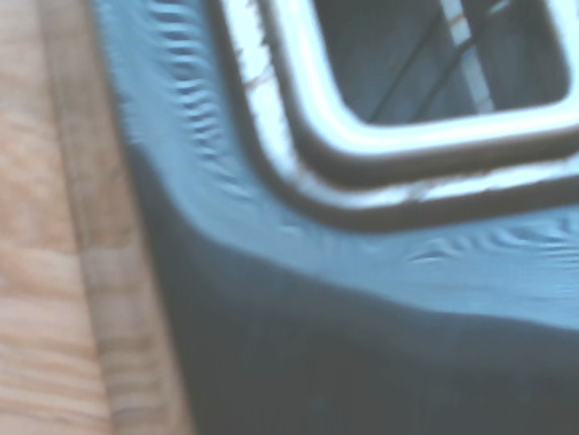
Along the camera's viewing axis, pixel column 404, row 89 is 6 in out.
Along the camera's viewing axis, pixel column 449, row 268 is 4 in out.
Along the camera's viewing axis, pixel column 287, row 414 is 4 in out.
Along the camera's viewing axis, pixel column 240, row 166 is 4 in out.
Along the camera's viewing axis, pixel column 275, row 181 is 4 in out.
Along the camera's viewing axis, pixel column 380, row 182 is 4 in out.
